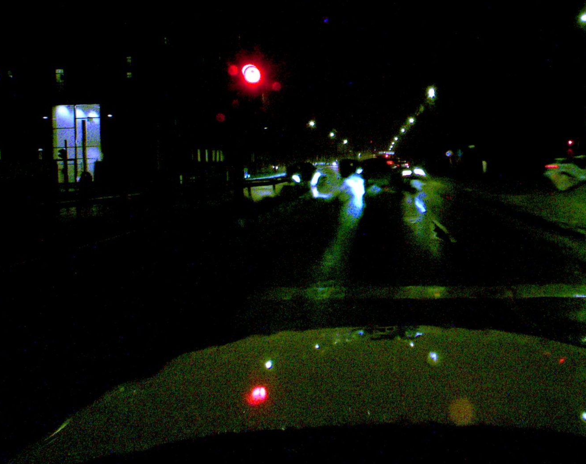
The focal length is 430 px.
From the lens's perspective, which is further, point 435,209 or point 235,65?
point 435,209

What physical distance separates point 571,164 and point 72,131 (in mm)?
30865

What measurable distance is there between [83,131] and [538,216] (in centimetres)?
2948

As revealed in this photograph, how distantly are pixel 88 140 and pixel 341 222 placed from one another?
25420mm

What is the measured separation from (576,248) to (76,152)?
103 feet

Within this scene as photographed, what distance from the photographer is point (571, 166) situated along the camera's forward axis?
800 inches

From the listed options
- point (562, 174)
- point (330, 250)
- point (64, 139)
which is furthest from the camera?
point (64, 139)

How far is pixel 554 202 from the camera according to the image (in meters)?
13.6

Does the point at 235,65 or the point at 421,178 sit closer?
the point at 235,65

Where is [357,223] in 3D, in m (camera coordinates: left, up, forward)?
(-1.71, 0.19, 10.96)

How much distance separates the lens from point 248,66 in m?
8.78

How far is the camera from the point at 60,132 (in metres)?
30.7

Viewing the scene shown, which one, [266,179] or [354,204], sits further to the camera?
[266,179]

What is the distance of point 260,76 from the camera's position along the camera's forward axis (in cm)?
871

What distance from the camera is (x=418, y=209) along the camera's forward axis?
13230mm

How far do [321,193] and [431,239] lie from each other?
9.92 m

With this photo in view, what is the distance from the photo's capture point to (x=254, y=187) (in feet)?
60.0

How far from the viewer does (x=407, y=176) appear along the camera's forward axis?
71.2 feet

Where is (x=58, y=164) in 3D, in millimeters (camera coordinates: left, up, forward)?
(17125, 5190, 36118)

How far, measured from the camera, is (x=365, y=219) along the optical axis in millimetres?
11585

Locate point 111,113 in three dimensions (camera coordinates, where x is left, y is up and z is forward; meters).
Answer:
(17.50, 11.75, 45.79)

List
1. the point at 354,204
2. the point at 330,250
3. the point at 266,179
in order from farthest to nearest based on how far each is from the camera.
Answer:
1. the point at 266,179
2. the point at 354,204
3. the point at 330,250

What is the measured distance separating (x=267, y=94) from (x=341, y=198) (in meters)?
10.0
